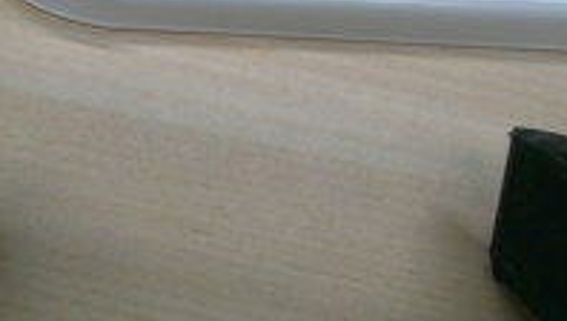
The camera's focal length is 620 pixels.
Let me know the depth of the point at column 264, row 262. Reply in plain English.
The distance between the camera and the point at column 264, row 262 comes out to 10.2 cm.

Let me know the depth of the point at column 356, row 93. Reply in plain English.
The distance between the camera and the point at column 356, row 93 comes out to 11.8 cm.

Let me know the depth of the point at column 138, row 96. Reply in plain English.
The distance between the camera and the point at column 138, row 96 comes out to 11.1 cm.

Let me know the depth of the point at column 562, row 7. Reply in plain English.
The distance between the camera and the point at column 562, row 7 comes out to 12.0 cm.

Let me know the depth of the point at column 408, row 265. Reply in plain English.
The distance between the camera and the point at column 408, row 265 comes out to 10.6 cm.

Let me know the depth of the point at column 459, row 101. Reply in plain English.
The distance between the camera and the point at column 459, row 101 comes out to 12.0 cm.

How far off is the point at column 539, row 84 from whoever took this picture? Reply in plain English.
From the lens, the point at column 539, row 84 is about 12.5 cm away.

